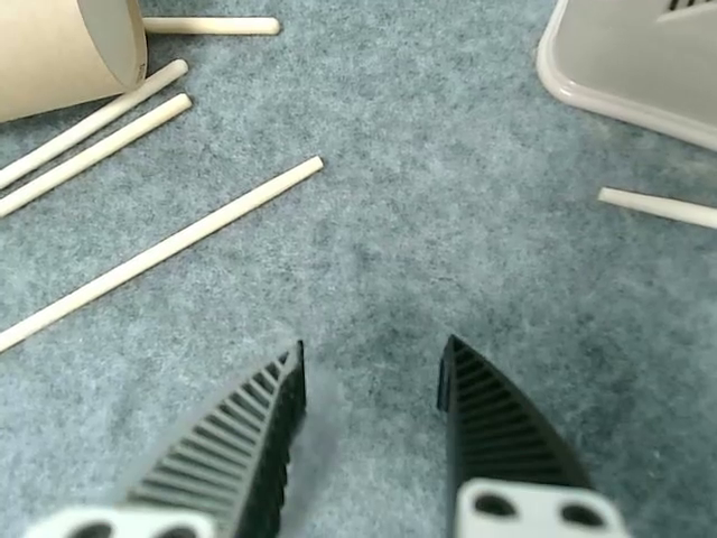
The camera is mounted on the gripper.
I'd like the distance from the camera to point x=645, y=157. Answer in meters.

0.160 m

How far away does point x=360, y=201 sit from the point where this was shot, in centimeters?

16.7 cm

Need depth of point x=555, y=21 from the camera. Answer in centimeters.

16.5 cm

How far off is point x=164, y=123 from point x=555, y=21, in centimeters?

13.4 cm

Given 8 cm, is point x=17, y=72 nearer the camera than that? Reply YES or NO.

NO

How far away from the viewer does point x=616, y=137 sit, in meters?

0.162 m

